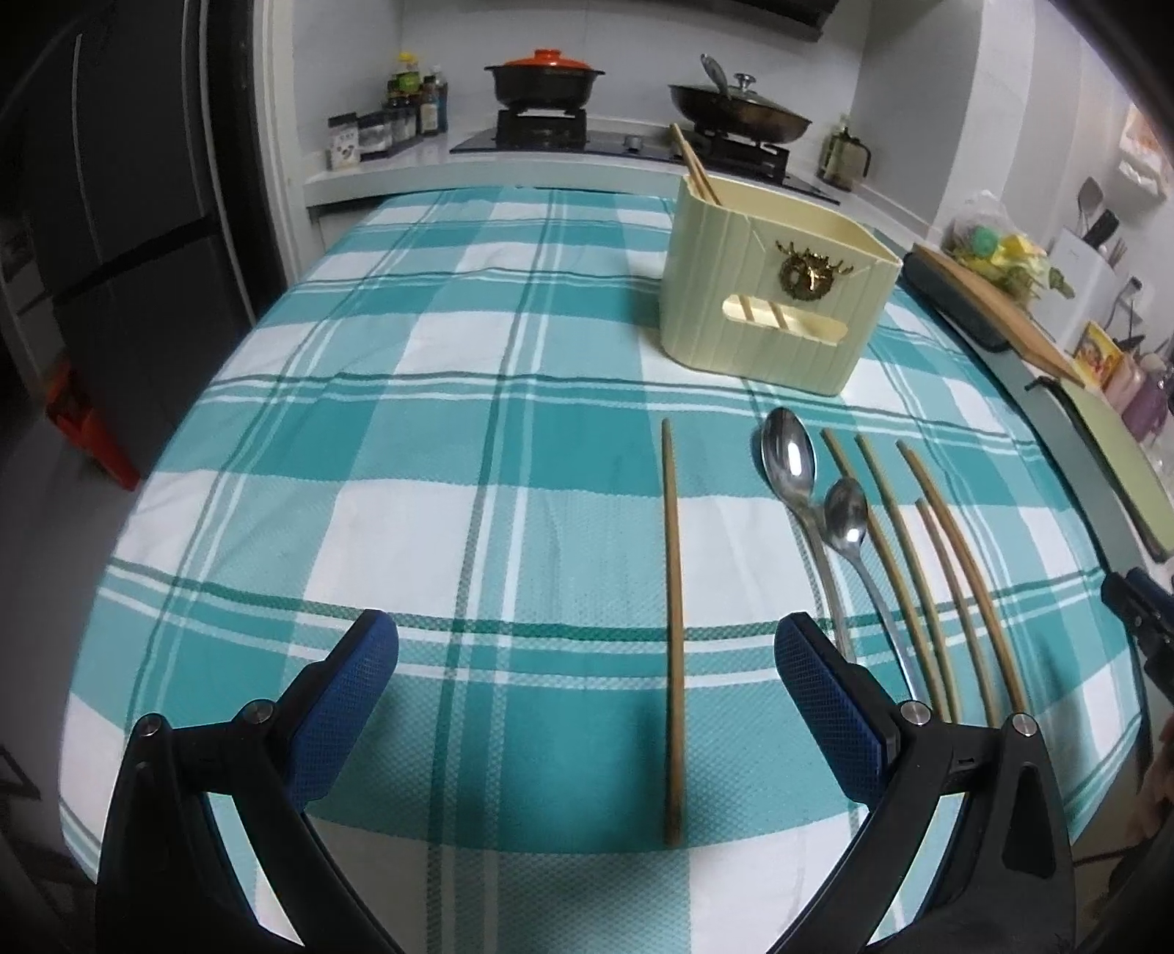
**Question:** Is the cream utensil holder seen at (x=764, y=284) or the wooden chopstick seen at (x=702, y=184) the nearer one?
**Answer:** The cream utensil holder.

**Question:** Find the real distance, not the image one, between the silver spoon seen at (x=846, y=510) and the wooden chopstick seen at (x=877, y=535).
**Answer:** 37 millimetres.

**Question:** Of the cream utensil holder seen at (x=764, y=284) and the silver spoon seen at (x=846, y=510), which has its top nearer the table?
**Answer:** The silver spoon.

